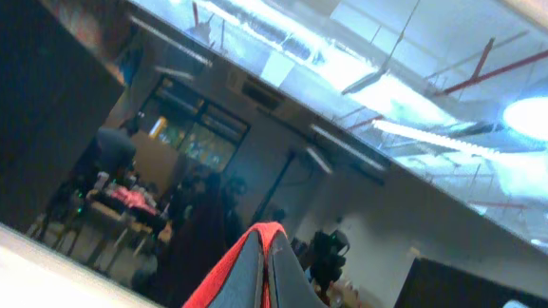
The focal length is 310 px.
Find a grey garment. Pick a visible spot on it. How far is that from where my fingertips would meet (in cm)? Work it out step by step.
Where the fingertips would meet: pixel (266, 246), depth ≈ 9.5 cm
Grey garment: pixel (111, 159), depth ≈ 54.6 cm
Forward = object depth - fingertip depth = 54.6 - 9.5 = 45.1 cm
Right of the fingertips ≈ -28.0 cm
Down from the fingertips ≈ 0.5 cm
Straight-line distance = √(forward² + right² + down²) = √(45.1² + (-28.0)² + 0.5²) = 53.1 cm
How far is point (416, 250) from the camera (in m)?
0.613
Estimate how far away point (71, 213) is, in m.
0.515
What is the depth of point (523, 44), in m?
0.752
